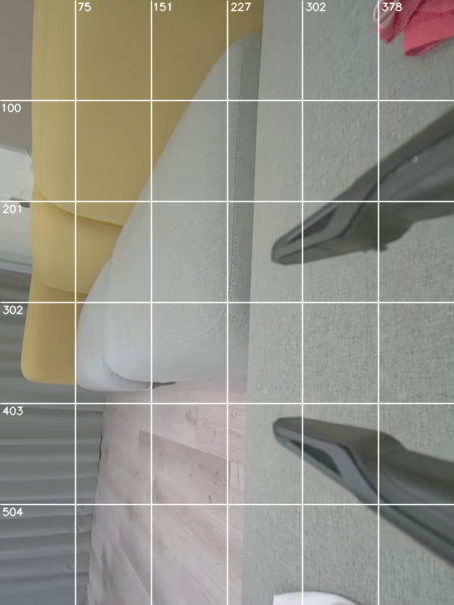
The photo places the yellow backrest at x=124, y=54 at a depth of 2.8 feet.
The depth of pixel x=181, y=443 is 5.3 feet.
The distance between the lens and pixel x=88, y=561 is 10.5 feet.
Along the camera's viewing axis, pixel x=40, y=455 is 10.6 feet out.
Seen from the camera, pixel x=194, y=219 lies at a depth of 2.3 feet.
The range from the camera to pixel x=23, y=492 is 10.2 feet.
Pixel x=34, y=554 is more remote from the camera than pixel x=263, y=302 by 8.7 feet.
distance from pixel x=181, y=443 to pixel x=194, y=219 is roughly 3.8 feet
